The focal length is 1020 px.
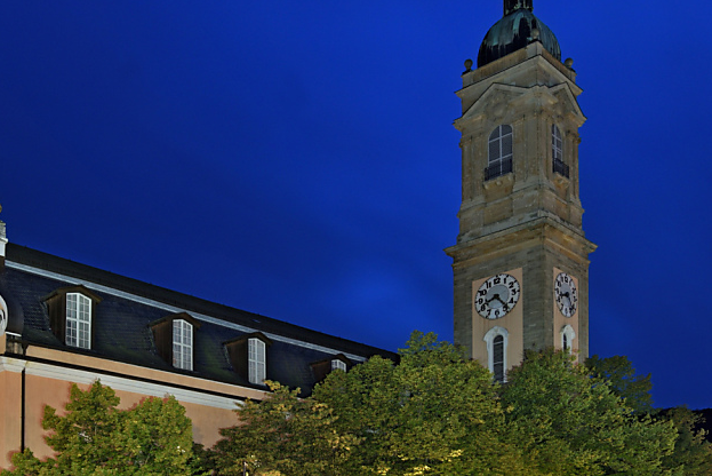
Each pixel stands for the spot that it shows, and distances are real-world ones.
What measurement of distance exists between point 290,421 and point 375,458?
476 cm

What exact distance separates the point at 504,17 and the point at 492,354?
23097 millimetres

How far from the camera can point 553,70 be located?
6610cm

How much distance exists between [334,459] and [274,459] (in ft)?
7.17

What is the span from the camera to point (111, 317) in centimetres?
4269

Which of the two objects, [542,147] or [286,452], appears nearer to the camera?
[286,452]

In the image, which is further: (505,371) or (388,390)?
(505,371)

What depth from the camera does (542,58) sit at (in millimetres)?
65143

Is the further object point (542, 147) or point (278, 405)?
point (542, 147)

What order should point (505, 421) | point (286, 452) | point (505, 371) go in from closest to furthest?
point (286, 452) → point (505, 421) → point (505, 371)

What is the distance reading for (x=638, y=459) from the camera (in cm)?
4617

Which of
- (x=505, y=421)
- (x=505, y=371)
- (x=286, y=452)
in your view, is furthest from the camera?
(x=505, y=371)

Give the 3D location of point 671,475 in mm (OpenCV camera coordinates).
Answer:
(14815, 11191, 49192)

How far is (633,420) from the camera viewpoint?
52.0m

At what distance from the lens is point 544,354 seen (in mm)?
54383

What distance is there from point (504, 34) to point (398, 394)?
3455 cm

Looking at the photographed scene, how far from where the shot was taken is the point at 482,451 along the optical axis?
135 ft

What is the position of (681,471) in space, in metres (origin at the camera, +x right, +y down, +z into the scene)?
(15.51, 11.18, 49.90)

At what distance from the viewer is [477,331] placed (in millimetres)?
62352

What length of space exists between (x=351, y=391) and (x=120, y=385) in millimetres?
9195

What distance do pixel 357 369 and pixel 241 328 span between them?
10472 mm

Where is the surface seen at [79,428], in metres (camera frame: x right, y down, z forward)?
(-8.83, 6.09, 32.04)

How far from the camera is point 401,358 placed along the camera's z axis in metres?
42.1
